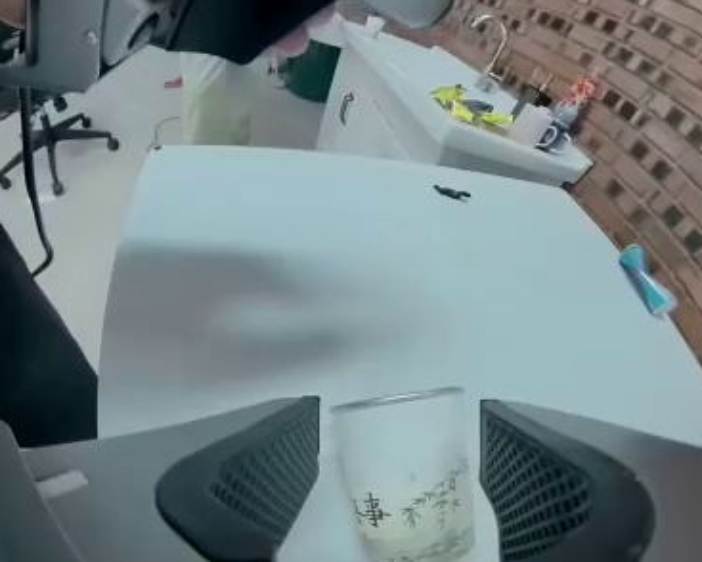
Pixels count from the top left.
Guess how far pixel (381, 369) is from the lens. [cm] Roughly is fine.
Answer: ~20 cm
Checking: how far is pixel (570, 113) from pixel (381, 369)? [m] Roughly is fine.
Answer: ~0.80 m
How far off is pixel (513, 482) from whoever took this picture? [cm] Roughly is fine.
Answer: ~8 cm
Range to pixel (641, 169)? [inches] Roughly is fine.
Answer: ~18 in
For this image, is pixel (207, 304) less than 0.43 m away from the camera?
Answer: yes
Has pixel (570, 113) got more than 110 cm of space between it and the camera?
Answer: no
